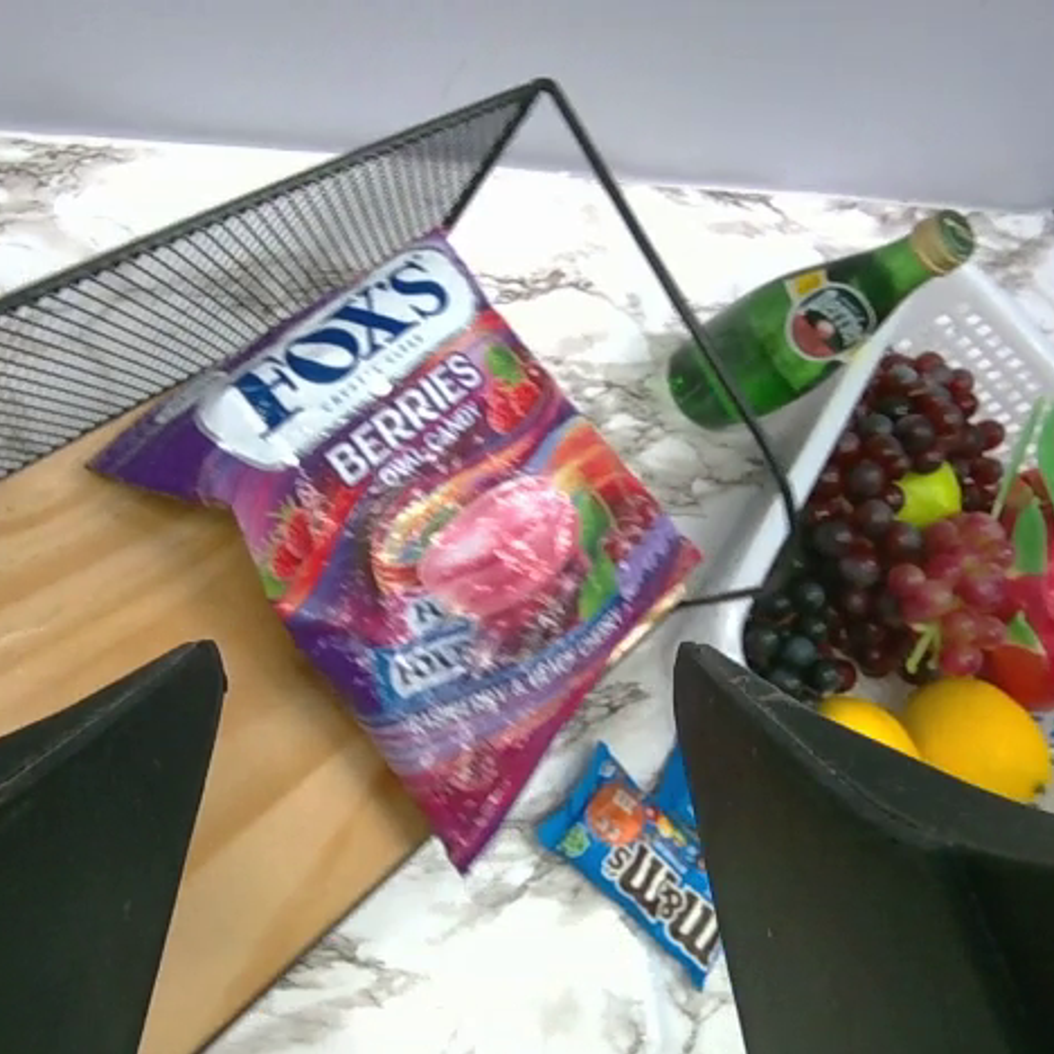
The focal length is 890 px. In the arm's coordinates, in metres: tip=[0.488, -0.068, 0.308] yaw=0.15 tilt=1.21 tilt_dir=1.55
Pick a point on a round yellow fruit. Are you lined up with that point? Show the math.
Round yellow fruit: at (967, 726)
Spot straight below the gripper: (293, 728)
Gap right in the image ≈ 0.396 m
Gap up in the image ≈ 0.025 m
Image right, in the arm's axes = (cos(yaw), sin(yaw)) = (cos(0.15), sin(0.15)) = (0.989, 0.149)
Image up, in the arm's axes = (-sin(yaw), cos(yaw)) = (-0.149, 0.989)
Move = gap right · image right + gap up · image up = 0.396 · (0.989, 0.149) + 0.025 · (-0.149, 0.989) = (0.388, 0.084) m
New position = tip + move = (0.488, -0.068) + (0.388, 0.084) = (0.876, 0.016) m
Distance to move = √(0.388² + 0.084²) = 0.397 m
Lined up (within 0.02 m)? 0.397 ≥ 0.02, so no
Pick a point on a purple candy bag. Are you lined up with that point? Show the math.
Purple candy bag: at (462, 552)
Spot straight below the gripper: (293, 728)
Gap right in the image ≈ 0.037 m
Gap up in the image ≈ 0.047 m
Image right, in the arm's axes = (cos(yaw), sin(yaw)) = (cos(0.15), sin(0.15)) = (0.989, 0.149)
Image up, in the arm's axes = (-sin(yaw), cos(yaw)) = (-0.149, 0.989)
Move = gap right · image right + gap up · image up = 0.037 · (0.989, 0.149) + 0.047 · (-0.149, 0.989) = (0.030, 0.052) m
New position = tip + move = (0.488, -0.068) + (0.030, 0.052) = (0.518, -0.016) m
Distance to move = √(0.030² + 0.052²) = 0.060 m
Lined up (within 0.02 m)? 0.060 ≥ 0.02, so no
